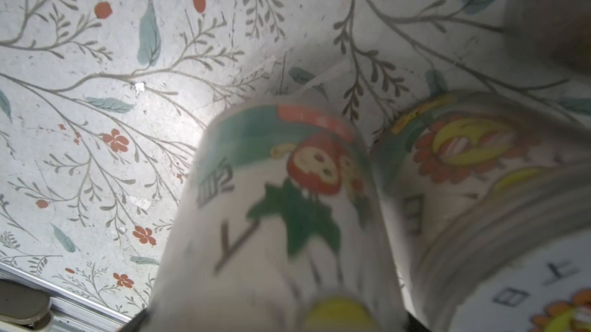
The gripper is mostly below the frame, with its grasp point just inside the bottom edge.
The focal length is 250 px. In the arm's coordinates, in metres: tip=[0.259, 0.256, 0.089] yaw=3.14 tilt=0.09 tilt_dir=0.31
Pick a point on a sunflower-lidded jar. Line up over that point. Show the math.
Sunflower-lidded jar: at (516, 202)
Spot straight below the gripper: (290, 200)
Offset right in the image ≈ 0.065 m
Offset up in the image ≈ 0.053 m
Image right, in the arm's axes = (cos(yaw), sin(yaw)) = (cos(3.14), sin(3.14)) = (-1.000, 0.002)
Image up, in the arm's axes = (-sin(yaw), cos(yaw)) = (-0.002, -1.000)
Move = offset right × image right + offset up × image up = 0.065 × (-1.000, 0.002) + 0.053 × (-0.002, -1.000) = (-0.065, -0.053) m
Target = tip + move = (0.259, 0.256) + (-0.065, -0.053) = (0.194, 0.203) m
Length of the move = √((-0.065)² + (-0.053)²) = 0.084 m
Lined up already (within 0.02 m)? 0.084 ≥ 0.02, so no
